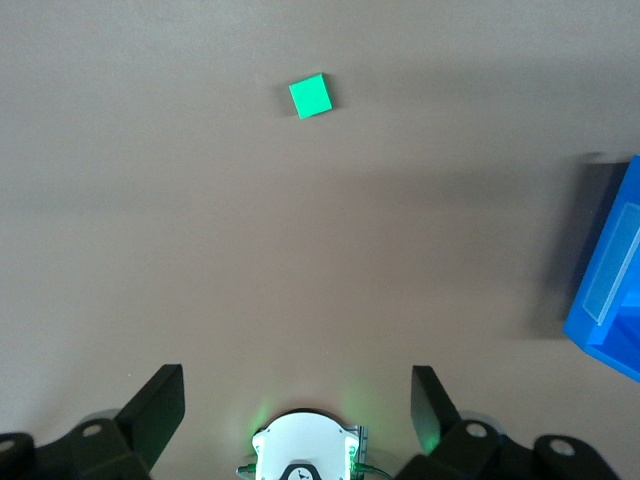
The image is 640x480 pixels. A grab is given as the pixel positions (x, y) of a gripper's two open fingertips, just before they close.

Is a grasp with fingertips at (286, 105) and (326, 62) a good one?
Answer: Yes

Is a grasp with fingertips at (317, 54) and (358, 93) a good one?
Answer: No

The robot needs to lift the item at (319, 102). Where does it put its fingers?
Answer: [[287, 103], [337, 85]]

